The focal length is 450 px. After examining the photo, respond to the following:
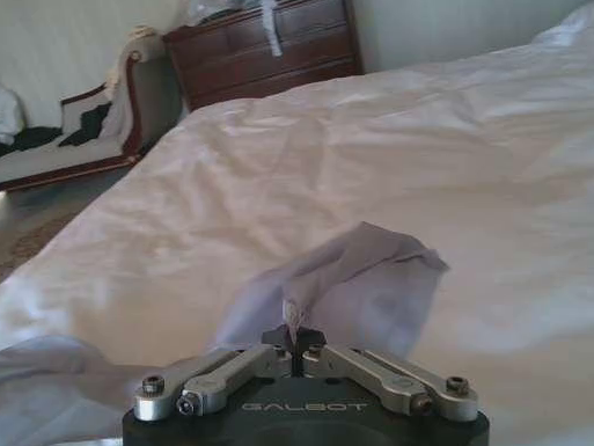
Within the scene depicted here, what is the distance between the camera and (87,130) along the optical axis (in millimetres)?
3138

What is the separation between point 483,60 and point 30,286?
1.23 m

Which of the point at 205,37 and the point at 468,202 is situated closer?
the point at 468,202

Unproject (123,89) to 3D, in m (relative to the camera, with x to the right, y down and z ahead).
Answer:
(-1.072, -0.823, 2.740)

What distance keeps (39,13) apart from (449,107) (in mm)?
3547

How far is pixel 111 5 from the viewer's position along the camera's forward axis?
3233 mm

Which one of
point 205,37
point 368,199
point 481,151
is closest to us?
point 368,199

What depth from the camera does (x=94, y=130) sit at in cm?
310.6

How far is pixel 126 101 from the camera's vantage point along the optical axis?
2765 mm

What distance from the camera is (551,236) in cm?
45.3

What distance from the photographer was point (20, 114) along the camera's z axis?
3.60 meters

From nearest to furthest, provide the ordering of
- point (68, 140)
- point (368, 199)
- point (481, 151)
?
point (368, 199) < point (481, 151) < point (68, 140)

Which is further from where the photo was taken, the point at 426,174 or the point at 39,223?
the point at 39,223

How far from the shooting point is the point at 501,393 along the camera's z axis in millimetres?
319

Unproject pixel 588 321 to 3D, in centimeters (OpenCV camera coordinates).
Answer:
(22.2, 7.5, 35.6)

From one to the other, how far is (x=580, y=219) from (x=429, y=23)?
3.01m

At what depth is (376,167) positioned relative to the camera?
716 millimetres

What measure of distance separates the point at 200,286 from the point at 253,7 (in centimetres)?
256.8

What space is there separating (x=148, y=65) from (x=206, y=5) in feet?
1.69

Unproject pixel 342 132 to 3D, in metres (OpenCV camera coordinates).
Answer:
(0.091, -0.185, 0.939)

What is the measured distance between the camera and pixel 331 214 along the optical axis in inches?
24.03

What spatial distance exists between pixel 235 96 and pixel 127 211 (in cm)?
227.6

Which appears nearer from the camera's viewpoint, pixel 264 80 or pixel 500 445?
pixel 500 445
